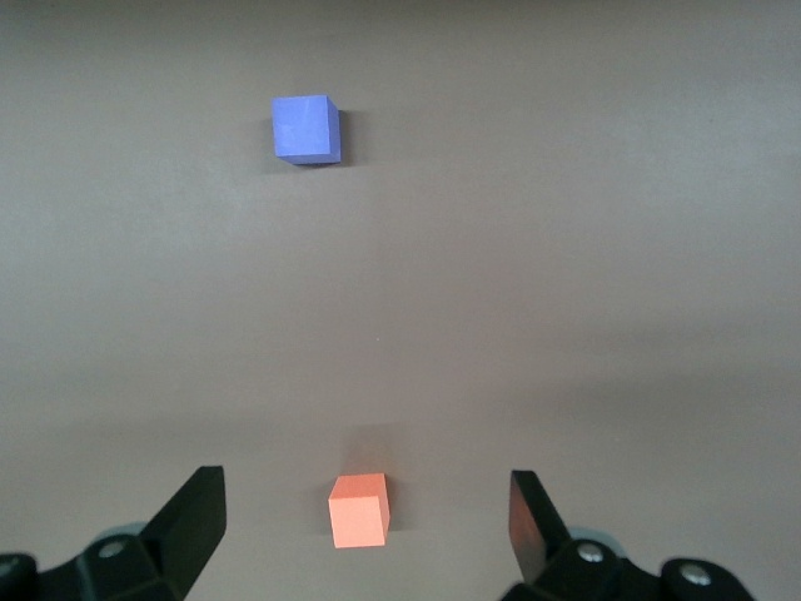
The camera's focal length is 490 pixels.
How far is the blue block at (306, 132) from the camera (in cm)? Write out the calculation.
Real span ~ 6.8 cm
Endpoints: (304, 97), (308, 163)
Apparent span = sqrt((308 - 304)**2 + (163 - 97)**2) = 66 px
Distance from the camera = focal length * real span / apparent span = 490 * 6.8 / 66 = 50.5 cm
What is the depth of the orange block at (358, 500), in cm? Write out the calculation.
Real span ~ 8.3 cm
Endpoints: (356, 475), (362, 546)
Apparent span = sqrt((362 - 356)**2 + (546 - 475)**2) = 71 px
Distance from the camera = focal length * real span / apparent span = 490 * 8.3 / 71 = 57.3 cm
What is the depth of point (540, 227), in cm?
56.7
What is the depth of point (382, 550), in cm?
63.8
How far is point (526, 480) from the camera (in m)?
0.136
